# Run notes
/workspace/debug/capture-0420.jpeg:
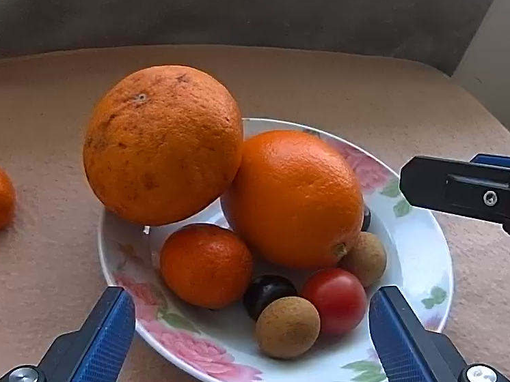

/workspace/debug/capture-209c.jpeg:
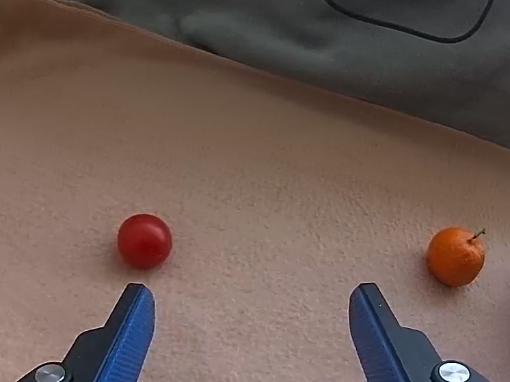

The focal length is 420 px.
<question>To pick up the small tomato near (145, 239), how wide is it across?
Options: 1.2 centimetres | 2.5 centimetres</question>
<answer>2.5 centimetres</answer>
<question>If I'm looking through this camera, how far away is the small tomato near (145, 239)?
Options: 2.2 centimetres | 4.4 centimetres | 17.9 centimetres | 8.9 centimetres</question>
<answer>17.9 centimetres</answer>
